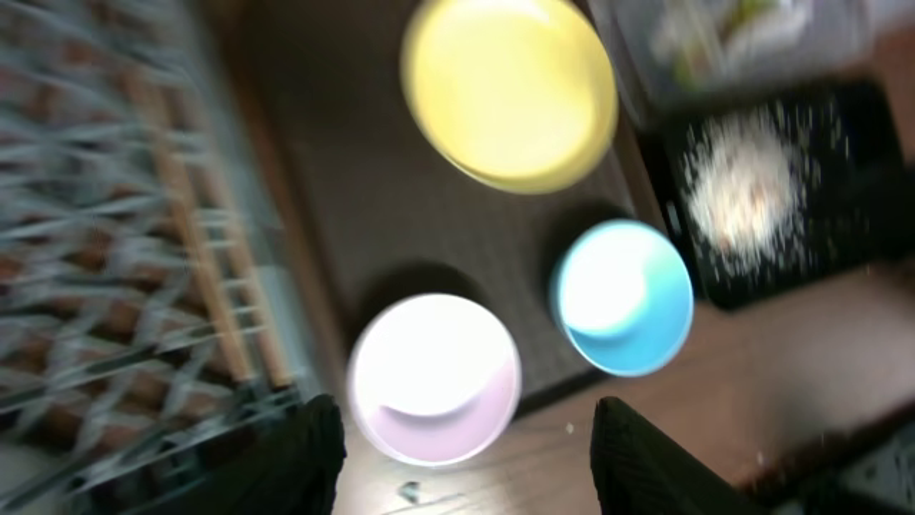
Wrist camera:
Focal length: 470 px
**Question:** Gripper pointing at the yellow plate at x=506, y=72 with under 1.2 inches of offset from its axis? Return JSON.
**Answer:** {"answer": false}

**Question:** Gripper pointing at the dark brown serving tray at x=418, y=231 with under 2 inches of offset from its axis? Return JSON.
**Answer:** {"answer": false}

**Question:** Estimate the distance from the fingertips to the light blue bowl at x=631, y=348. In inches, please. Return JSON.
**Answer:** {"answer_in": 13.3}

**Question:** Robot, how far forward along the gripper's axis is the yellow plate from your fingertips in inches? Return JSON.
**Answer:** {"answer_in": 14.4}

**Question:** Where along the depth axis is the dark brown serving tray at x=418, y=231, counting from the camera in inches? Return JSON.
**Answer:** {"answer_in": 15.0}

